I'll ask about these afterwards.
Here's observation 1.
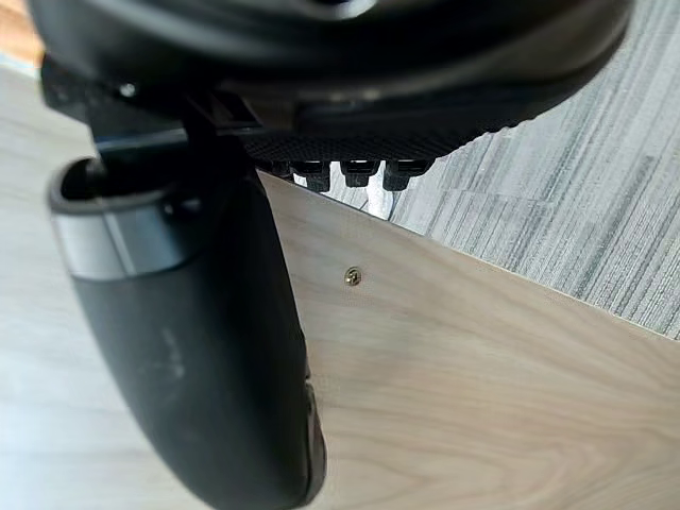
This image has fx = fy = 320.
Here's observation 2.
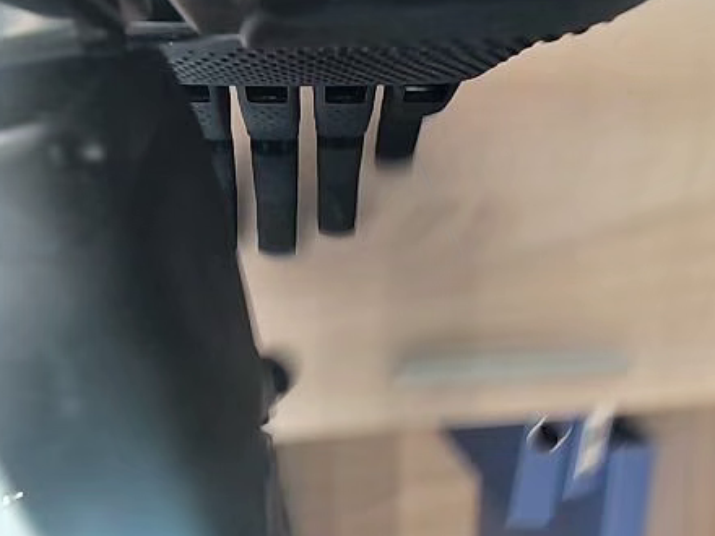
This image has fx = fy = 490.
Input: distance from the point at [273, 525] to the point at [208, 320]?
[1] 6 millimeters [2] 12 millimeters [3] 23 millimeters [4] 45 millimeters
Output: 4
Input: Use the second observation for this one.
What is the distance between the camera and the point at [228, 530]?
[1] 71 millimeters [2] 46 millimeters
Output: 1
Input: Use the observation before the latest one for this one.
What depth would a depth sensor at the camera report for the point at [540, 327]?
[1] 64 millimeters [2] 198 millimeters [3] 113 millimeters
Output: 2
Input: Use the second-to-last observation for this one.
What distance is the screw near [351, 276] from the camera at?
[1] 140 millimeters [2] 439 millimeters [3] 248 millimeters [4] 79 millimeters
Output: 1
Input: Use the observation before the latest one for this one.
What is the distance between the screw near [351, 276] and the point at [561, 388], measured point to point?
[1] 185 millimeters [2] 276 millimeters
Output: 1
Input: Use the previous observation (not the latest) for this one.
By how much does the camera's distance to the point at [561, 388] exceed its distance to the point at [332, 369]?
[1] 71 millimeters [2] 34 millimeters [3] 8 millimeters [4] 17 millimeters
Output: 1
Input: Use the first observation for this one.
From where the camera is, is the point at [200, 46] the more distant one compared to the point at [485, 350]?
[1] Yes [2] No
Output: 2
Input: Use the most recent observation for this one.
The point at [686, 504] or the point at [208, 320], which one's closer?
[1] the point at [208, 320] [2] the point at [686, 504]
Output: 1
